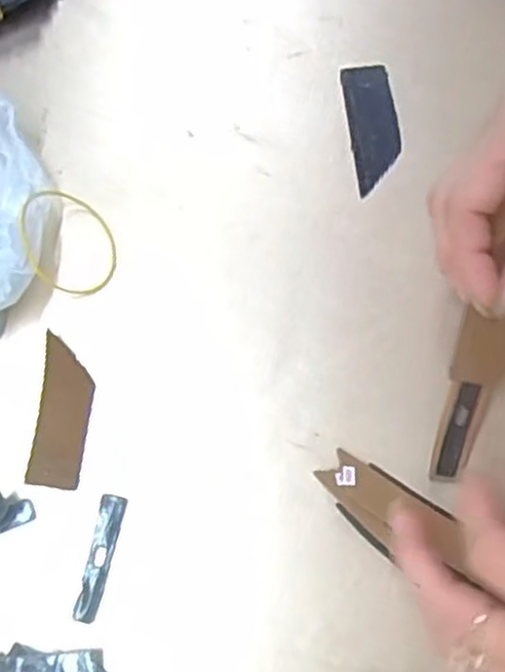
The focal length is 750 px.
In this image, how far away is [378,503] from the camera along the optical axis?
1.023 feet

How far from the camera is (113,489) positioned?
322 millimetres

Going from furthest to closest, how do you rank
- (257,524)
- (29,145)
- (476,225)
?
(29,145) > (257,524) > (476,225)

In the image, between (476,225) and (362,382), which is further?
(362,382)

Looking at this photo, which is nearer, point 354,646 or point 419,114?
point 354,646

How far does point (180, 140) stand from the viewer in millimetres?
365

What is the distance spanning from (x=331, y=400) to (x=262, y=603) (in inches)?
3.64

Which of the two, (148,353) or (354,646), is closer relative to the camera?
(354,646)

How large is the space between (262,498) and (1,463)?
114mm

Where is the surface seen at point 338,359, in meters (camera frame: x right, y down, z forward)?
(0.039, 0.011, 0.337)

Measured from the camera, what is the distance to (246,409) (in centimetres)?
33.1

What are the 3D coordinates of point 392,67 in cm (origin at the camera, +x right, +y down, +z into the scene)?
(6.9, -13.2, 37.2)

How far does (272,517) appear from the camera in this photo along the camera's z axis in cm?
31.7

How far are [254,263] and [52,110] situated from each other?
0.124 m

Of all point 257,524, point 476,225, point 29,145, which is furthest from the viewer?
point 29,145

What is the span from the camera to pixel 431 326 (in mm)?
339

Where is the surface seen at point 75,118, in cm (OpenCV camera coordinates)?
(-8.5, -10.4, 37.0)

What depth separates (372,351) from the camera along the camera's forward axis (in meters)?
0.338

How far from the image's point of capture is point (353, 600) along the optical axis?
0.307 meters

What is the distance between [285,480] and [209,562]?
4.8 centimetres

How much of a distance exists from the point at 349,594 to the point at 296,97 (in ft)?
0.767

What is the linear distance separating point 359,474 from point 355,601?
0.053 m

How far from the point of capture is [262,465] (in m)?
0.323
